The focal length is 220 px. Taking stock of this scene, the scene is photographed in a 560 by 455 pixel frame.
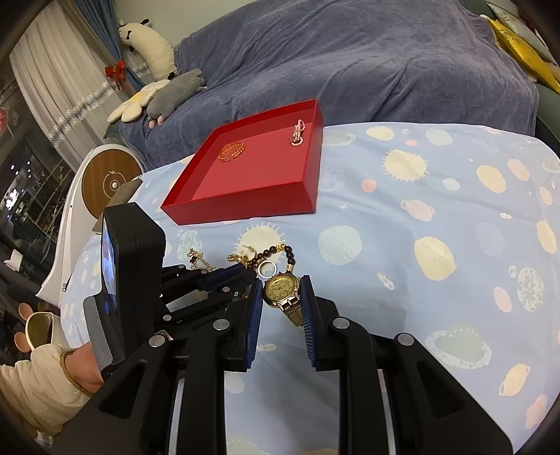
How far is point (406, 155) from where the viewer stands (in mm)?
259

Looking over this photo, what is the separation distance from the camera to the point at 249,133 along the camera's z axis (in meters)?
0.44

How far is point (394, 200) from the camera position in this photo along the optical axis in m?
0.22

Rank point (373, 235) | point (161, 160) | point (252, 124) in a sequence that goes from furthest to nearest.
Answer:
point (161, 160), point (252, 124), point (373, 235)

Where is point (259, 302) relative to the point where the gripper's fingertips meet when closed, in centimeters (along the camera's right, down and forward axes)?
(-1.2, 0.1, -2.6)

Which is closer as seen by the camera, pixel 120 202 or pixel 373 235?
pixel 373 235

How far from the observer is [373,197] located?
23.6cm

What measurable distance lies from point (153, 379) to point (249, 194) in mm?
218

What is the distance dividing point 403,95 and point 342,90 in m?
0.22

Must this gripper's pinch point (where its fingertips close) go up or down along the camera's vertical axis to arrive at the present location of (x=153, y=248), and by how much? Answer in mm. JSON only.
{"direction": "up", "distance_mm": 26}

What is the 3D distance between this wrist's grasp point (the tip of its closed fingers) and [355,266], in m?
0.10

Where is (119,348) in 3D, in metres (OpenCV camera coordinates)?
(-0.100, 0.075, 0.089)

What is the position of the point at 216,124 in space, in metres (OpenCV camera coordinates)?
(-0.291, -0.470, 0.875)

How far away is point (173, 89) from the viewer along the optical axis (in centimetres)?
98.6

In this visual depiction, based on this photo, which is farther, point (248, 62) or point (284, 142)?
point (248, 62)

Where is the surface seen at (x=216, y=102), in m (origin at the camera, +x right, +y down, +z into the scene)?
(-0.294, -0.578, 0.843)

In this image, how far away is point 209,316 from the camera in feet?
0.50

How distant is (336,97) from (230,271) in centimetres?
71.2

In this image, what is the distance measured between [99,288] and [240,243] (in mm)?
369

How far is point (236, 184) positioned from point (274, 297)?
269mm

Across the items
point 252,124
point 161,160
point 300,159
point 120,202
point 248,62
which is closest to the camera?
point 300,159

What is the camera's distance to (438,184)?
8.34 inches

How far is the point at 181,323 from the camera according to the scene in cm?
14.3

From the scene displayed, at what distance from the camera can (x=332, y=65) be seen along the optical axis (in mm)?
631

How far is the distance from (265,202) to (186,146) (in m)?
0.97

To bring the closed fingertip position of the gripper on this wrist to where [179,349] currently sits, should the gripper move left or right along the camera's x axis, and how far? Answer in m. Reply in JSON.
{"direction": "left", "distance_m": 0.040}
